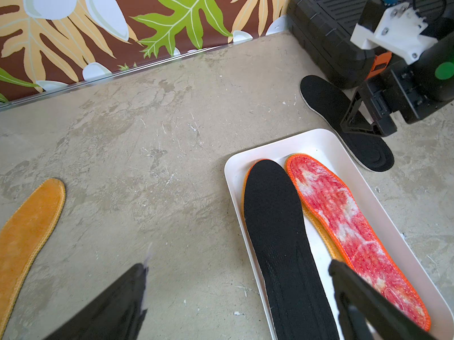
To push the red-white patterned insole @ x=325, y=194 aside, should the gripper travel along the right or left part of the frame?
right
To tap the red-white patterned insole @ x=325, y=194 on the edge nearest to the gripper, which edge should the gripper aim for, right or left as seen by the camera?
left
